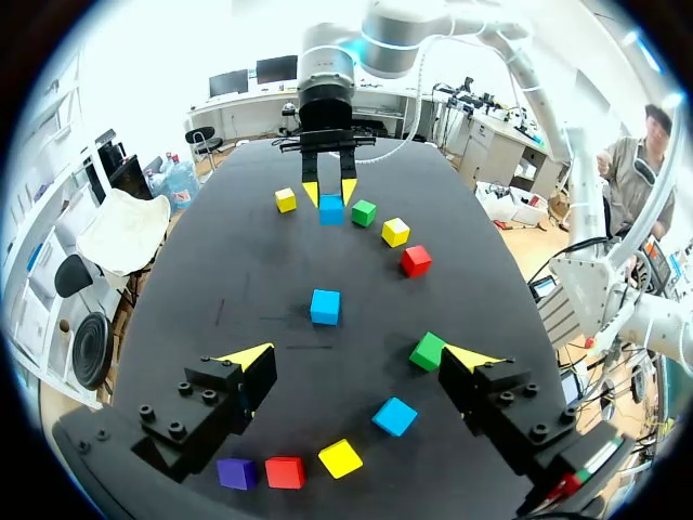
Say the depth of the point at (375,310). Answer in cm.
Around 28.8 cm.
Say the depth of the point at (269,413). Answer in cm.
Around 19.3 cm.
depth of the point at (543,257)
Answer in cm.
Around 154.6 cm.
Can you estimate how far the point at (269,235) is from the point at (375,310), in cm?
Around 21.3 cm.
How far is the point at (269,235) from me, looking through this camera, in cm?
Around 36.0 cm.
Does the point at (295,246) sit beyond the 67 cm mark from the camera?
No.
